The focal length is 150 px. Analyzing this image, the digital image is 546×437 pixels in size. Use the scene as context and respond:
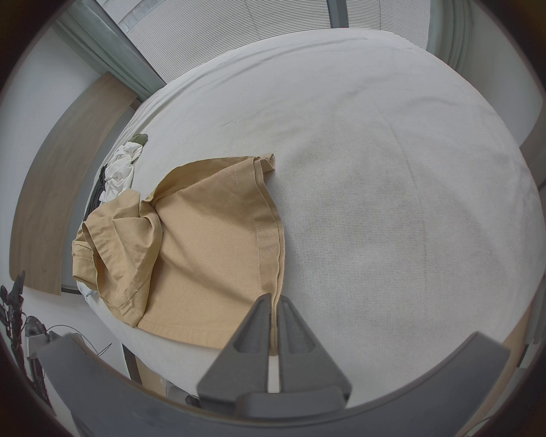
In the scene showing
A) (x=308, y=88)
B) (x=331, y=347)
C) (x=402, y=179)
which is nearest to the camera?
(x=331, y=347)

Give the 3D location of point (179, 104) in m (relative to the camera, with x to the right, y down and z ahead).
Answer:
(-0.314, -0.386, 0.366)

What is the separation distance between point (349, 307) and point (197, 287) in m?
0.163

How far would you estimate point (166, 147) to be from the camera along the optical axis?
0.286 metres

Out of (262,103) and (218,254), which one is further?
(262,103)

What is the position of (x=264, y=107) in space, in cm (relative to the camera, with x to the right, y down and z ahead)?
(-1.4, -19.6, 22.1)

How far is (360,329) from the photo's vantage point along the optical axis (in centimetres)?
9.9

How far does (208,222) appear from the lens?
0.162 m

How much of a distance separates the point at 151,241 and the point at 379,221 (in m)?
0.267

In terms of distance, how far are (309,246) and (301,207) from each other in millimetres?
39

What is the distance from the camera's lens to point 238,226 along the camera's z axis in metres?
0.151

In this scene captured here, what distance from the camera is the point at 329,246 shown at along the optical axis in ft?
0.418

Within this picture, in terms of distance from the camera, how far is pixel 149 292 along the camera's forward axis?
0.179 meters

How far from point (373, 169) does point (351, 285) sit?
120 mm

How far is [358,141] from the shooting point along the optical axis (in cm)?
14.9

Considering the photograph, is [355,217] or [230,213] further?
[230,213]

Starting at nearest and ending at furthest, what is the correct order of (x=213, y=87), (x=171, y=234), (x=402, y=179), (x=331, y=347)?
(x=331, y=347)
(x=402, y=179)
(x=171, y=234)
(x=213, y=87)

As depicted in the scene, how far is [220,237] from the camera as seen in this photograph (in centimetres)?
15.3

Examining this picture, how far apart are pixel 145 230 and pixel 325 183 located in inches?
9.45

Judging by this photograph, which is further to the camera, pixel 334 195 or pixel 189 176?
pixel 189 176

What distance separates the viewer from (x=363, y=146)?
146 mm

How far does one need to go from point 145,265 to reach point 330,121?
32.5 cm

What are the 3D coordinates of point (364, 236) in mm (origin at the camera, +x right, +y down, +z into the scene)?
(84, 16, 121)
